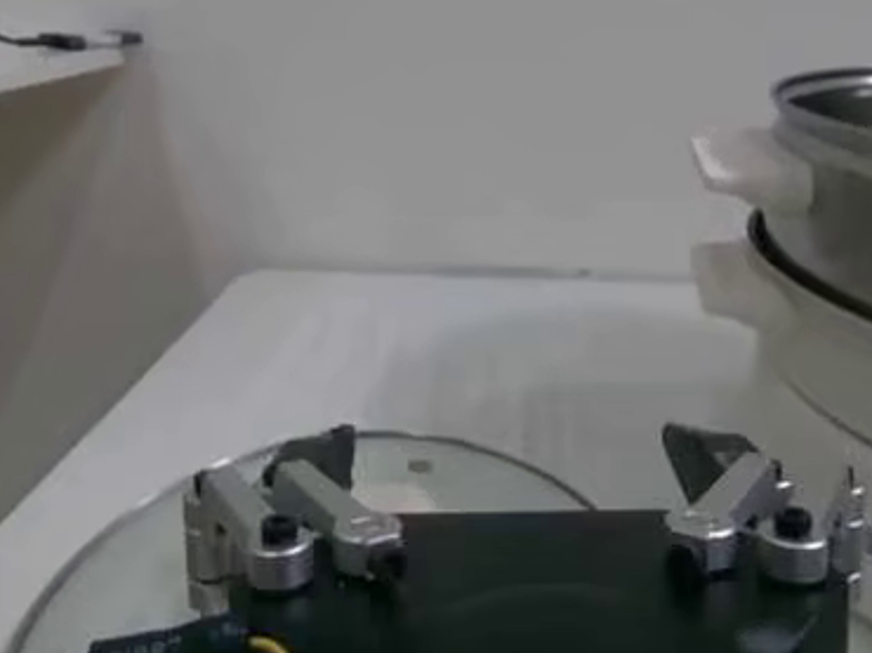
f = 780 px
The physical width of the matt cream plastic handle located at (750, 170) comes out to 46 millimeters.
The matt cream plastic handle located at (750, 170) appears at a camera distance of 340 millimeters.
